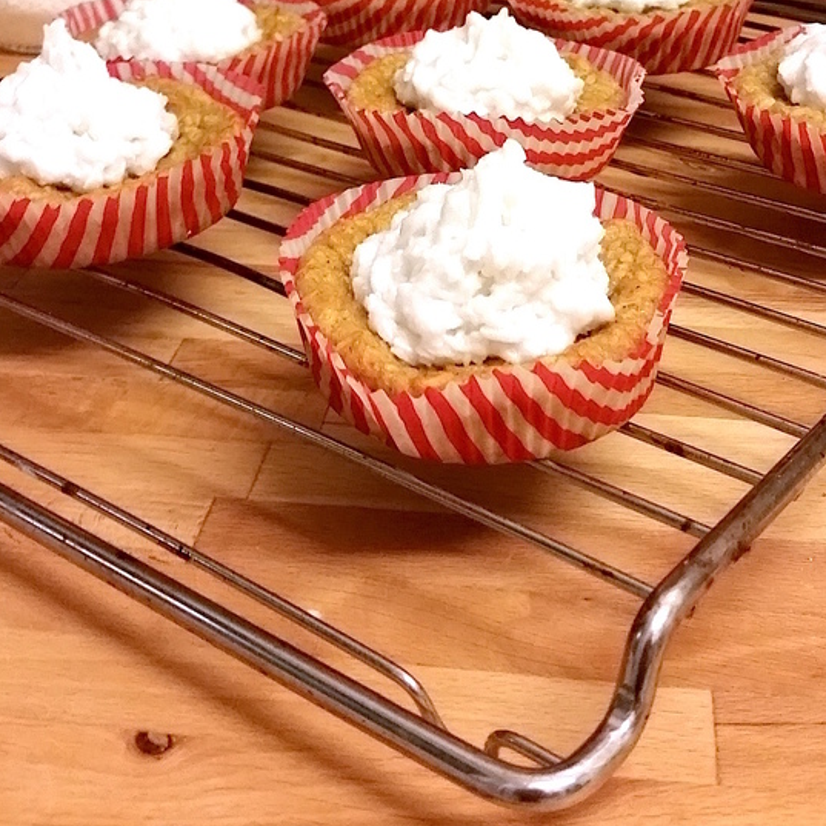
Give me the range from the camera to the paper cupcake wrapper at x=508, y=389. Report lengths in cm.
32.8 centimetres
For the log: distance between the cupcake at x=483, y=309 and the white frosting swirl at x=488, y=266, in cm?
0.9 centimetres
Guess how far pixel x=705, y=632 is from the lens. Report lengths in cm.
32.5 centimetres
